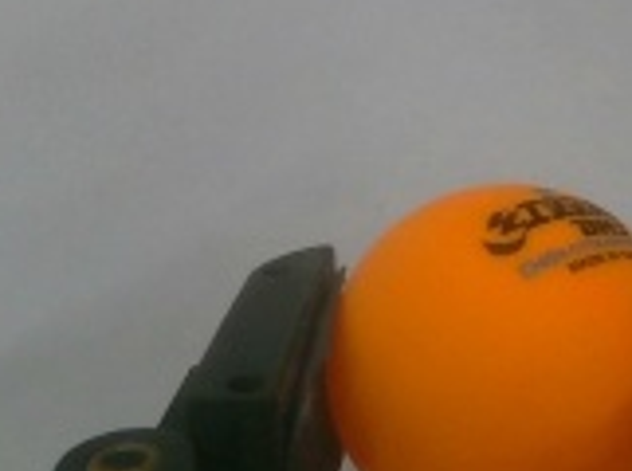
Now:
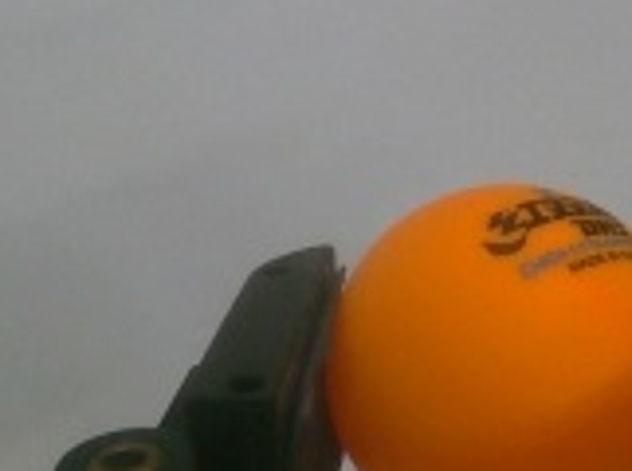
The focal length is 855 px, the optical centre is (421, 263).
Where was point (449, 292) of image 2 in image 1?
moved
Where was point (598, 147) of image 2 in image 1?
[270, 111]
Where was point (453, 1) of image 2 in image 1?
out of view
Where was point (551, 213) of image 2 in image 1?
on the gripper
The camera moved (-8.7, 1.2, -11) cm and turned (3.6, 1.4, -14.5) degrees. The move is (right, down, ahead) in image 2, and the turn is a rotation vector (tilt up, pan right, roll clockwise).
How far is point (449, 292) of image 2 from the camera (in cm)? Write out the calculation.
Same point in image 1: it moved, so can't triangulate
Estimated depth ≈ 7.3 cm
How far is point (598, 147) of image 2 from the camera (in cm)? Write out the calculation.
Same point in image 1: (270, 111)
Lens distortion: small
With the camera's turn undone = (270, 111) rotated by (-3.6, -1.4, 14.5) degrees = (286, 130)
Parallax in x = 286 − 598 = -312 px
Pixels from centre = 286 − 421 = -135 px
Depth = (focal length × move right − pixels from centre × move ahead) / parallax = (855 × (-8.7) − (-135) × (-11)) / (-312) = (-7438.5 − 1485) / (-312) = -8923.5 / (-312) = 28.6 cm
